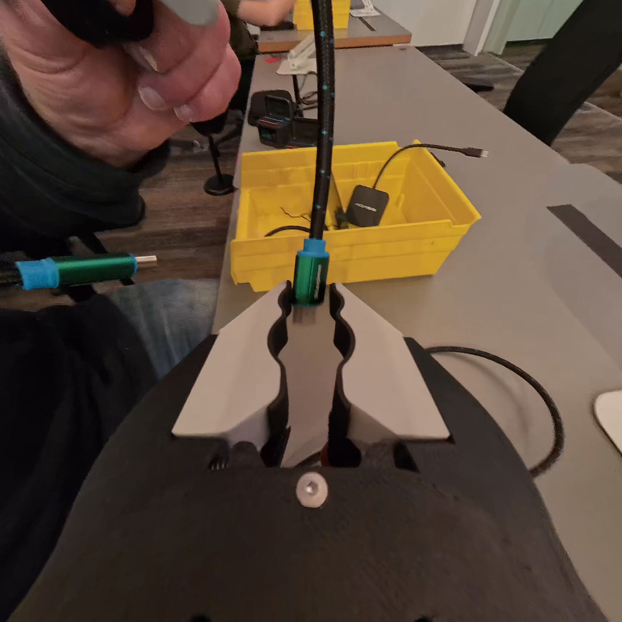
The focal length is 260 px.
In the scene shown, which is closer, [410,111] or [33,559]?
[33,559]

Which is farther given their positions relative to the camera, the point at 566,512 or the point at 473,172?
the point at 473,172

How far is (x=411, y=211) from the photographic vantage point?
435 millimetres

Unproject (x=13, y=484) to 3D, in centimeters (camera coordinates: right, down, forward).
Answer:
(-21.6, 12.6, 19.0)

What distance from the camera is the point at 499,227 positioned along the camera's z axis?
444 millimetres

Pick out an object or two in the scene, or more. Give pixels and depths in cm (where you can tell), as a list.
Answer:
- green HDMI plug (310, 274): 12.2 cm
- braided cable (323, 118)
- yellow bin (353, 256): 32.5 cm
- small black box (366, 206): 42.6 cm
- thin black lead (437, 147): 38.8 cm
- grey table (504, 303): 35.2 cm

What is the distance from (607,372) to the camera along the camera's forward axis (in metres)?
0.293

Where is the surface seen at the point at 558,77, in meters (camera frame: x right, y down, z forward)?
(0.783, -0.739, 0.827)

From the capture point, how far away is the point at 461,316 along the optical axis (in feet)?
1.121

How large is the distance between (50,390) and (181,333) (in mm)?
142

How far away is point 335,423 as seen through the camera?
26.1 cm

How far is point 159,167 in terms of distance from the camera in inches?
8.58

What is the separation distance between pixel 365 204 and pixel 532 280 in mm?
269

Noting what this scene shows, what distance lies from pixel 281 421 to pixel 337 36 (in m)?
1.796

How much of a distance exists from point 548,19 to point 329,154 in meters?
5.994

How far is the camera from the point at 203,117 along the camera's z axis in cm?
15.3

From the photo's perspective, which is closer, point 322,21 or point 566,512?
point 322,21

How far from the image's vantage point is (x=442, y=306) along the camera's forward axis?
1.155 feet
